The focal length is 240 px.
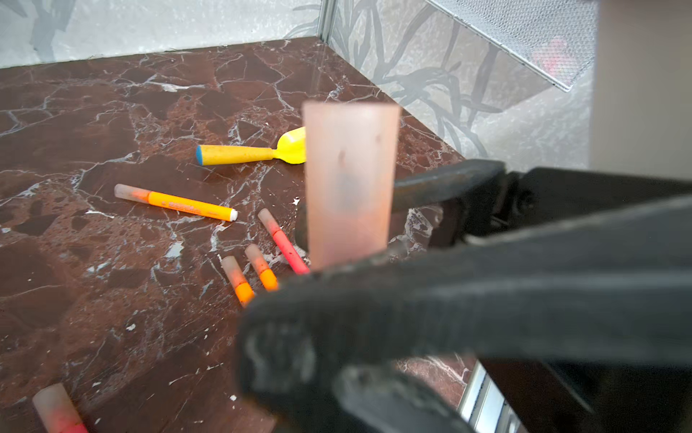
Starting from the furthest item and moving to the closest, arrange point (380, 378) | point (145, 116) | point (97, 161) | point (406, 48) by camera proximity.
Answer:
point (406, 48)
point (145, 116)
point (97, 161)
point (380, 378)

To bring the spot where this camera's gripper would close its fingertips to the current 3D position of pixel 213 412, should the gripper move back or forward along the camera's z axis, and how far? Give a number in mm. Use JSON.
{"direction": "forward", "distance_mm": 119}

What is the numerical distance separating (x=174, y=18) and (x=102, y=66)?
6.57 inches

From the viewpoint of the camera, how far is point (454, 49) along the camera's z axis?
1.825 ft

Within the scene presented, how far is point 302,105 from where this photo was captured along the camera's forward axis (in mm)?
475

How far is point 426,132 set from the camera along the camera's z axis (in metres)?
0.583

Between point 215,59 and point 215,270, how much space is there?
16.96 inches

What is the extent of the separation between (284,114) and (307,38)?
0.343 metres

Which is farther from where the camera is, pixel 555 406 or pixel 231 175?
pixel 231 175

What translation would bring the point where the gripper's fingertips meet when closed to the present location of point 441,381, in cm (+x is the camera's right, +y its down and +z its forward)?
(11.3, 13.0, 18.8)

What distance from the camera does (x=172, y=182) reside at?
1.053ft

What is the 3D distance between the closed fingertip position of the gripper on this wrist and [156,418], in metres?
0.217

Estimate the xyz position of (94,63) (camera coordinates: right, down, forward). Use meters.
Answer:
(-0.405, -0.230, 0.393)

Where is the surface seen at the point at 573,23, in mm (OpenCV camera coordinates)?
(361, -283, 384)

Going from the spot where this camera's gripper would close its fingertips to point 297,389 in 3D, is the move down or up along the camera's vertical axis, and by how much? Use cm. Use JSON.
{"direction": "up", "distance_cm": 2.8}

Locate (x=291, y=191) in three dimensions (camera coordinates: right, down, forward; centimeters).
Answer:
(-8.1, -3.4, 36.9)

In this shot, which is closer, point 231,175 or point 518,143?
point 231,175

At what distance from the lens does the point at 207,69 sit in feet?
1.537

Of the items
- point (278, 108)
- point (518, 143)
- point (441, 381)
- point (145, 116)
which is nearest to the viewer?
point (441, 381)

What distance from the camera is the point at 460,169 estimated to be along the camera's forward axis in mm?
93

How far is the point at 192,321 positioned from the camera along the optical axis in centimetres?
24.4

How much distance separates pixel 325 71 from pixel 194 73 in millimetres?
289

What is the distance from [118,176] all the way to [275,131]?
0.741ft

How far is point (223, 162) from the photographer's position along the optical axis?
0.340 meters

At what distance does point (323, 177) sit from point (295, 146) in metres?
0.383

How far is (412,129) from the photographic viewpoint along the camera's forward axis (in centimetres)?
57.1
